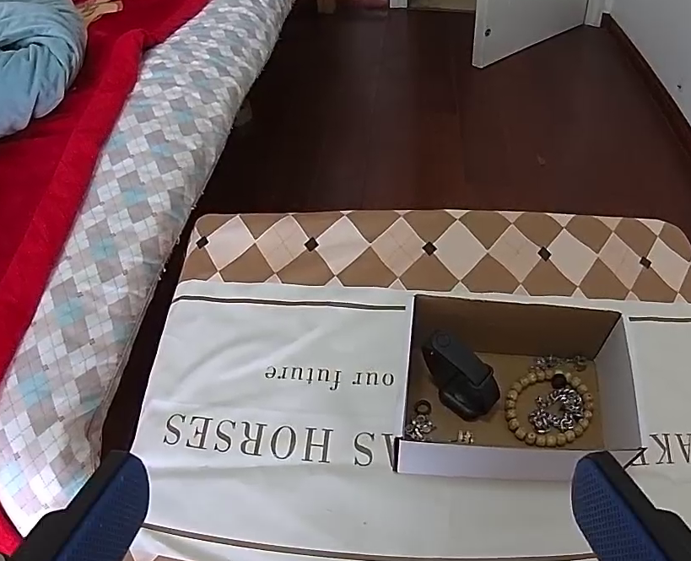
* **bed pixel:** (152, 137)
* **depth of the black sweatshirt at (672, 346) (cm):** No black sweatshirt visible
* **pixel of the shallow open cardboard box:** (628, 381)
